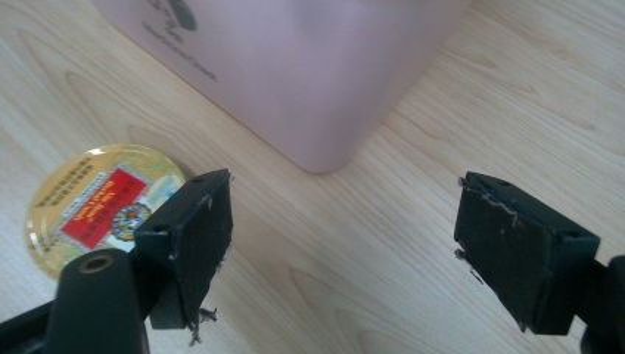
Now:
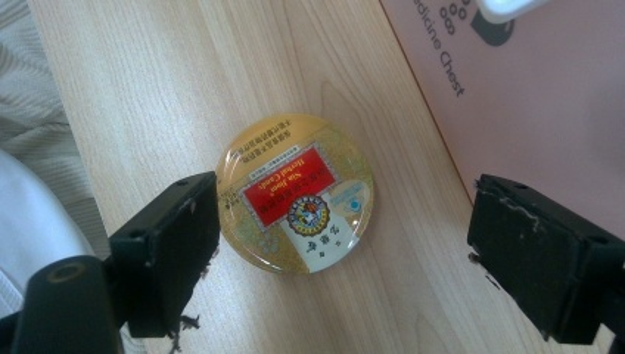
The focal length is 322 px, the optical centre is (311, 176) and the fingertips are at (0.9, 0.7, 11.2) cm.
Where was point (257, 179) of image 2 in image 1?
[71, 213]
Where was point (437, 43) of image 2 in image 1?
[183, 55]
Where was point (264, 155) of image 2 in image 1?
[73, 192]
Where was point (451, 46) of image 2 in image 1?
[188, 50]
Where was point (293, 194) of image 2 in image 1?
[111, 211]
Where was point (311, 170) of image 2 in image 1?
[122, 185]
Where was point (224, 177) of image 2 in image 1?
[37, 226]
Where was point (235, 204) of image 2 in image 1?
[54, 244]
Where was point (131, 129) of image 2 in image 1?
out of view
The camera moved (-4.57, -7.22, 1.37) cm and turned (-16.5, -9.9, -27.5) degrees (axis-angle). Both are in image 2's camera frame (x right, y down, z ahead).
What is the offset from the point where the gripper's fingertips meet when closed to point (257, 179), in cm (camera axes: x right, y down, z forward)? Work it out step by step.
Match in image 1: (71, 213)
Lens distortion: small
With the camera's turn undone = (71, 213) rotated by (16.5, 9.9, 27.5) degrees = (167, 26)
Shift in y = 26 − 179 = -153 px
Pixels from centre = 26 − 176 = -150 px
Depth = (focal length × move down − pixels from centre × move ahead) / shift = (322 × (-7.22) − (-150) × 1.37) / (-153) = (-2324.84 − (-205.5)) / (-153) = -2119.34 / (-153) = 13.9 cm
Right of the camera = (x − centre x) × depth / focal length = (257 − 311) × 13.9 / 322 = -2.3 cm
Down from the camera = (y − centre y) × depth / focal length = (179 − 176) × 13.9 / 322 = 0.1 cm
Offset = (right, down, depth) − fingertips = (-2.3, 0.1, 13.9) − (0.9, 0.7, 11.2) = (-3.2, -0.6, 2.7) cm
Is that point where the fingertips would close? no
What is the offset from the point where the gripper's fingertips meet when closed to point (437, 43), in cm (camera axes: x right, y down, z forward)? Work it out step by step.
Match in image 1: (183, 55)
Lens distortion: small
With the camera's turn undone = (183, 55) rotated by (16.5, 9.9, 27.5) degrees = (327, -99)
Shift in y = -99 − 43 = -142 px
Pixels from centre = -99 − 176 = -275 px
Depth = (focal length × move down − pixels from centre × move ahead) / shift = (322 × (-7.22) − (-275) × 1.37) / (-142) = (-2324.84 − (-376.75)) / (-142) = -1948.09 / (-142) = 13.7 cm
Right of the camera = (x − centre x) × depth / focal length = (437 − 311) × 13.7 / 322 = 5.4 cm
Down from the camera = (y − centre y) × depth / focal length = (43 − 176) × 13.7 / 322 = -5.7 cm
Offset = (right, down, depth) − fingertips = (5.4, -5.7, 13.7) − (0.9, 0.7, 11.2) = (4.5, -6.4, 2.5) cm
Is that point where the fingertips would close? no
